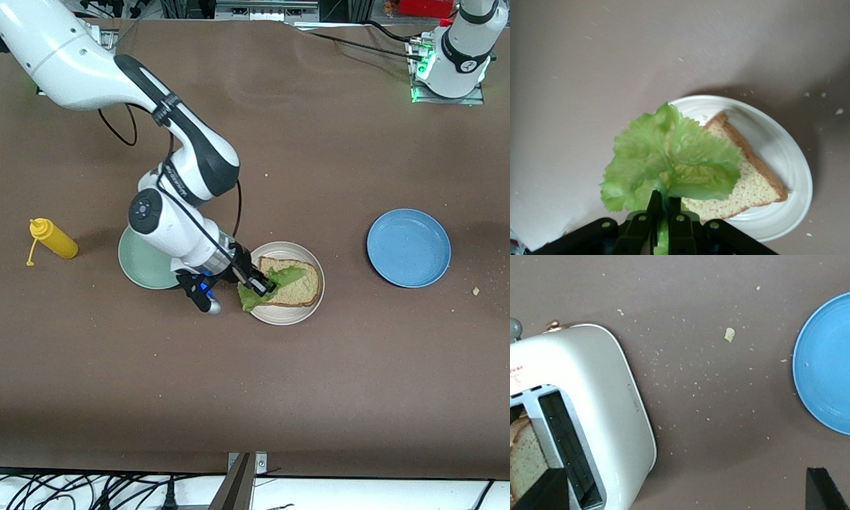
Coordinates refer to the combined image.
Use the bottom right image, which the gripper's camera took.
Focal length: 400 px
what sideways move puts the gripper in line with the toaster located at (586, 403)? Tell me briefly.
=> Roughly 12.1 centimeters left for the toaster located at (586, 403).
Range to the toaster located at (586, 403)? Tell me briefly.
=> 41.2 centimeters, roughly.
